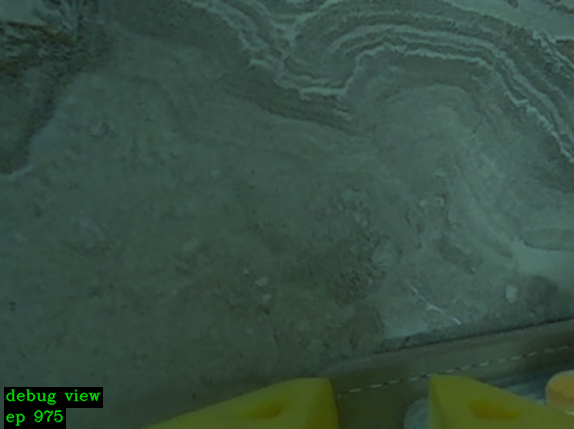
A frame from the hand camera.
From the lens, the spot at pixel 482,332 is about 10 centimeters away.
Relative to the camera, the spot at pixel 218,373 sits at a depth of 9 centimeters.
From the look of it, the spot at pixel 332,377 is 10 centimeters from the camera.
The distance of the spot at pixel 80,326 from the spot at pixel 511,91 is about 7 centimeters.
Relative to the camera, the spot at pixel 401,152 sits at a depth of 9 centimeters.
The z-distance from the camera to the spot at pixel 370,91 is 9 centimeters.
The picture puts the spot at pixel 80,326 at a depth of 8 centimeters.
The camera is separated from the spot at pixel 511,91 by 9 centimeters.
